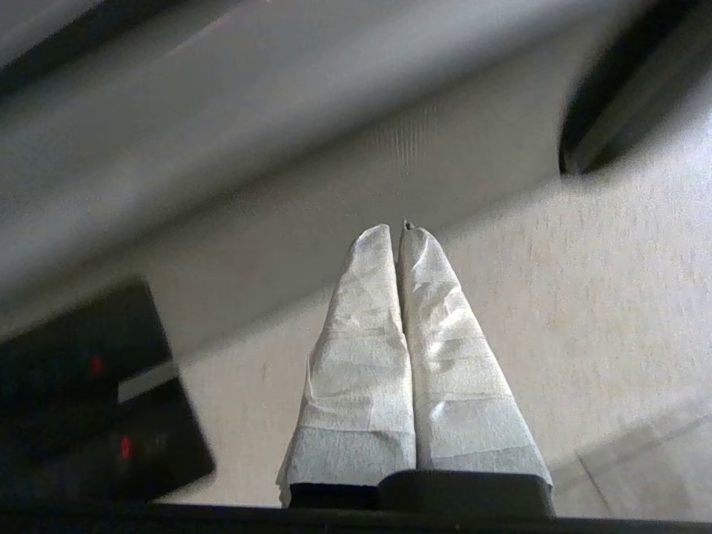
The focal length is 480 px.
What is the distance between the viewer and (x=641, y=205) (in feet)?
1.089

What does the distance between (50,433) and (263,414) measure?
16.5cm

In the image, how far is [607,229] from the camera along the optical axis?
0.333 metres

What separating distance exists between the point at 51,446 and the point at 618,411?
41.0 cm

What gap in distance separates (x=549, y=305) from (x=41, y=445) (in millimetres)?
387

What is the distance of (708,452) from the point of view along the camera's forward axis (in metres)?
0.322

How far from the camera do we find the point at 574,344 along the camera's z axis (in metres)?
0.329

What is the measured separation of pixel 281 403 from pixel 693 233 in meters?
0.310

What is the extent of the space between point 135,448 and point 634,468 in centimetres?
35.3

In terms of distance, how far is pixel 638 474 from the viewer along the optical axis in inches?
12.75

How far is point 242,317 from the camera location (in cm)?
35.0

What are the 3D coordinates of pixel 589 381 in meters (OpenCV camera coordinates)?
(0.160, 0.078, 0.327)

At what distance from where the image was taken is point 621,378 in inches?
12.81

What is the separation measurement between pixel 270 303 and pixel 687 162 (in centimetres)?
30.8

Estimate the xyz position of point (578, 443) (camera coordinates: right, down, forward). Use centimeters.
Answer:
(15.2, 12.0, 32.5)

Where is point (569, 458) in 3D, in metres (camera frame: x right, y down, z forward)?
(0.146, 0.131, 0.325)

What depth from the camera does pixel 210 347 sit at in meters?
0.351

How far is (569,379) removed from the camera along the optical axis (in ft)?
1.075
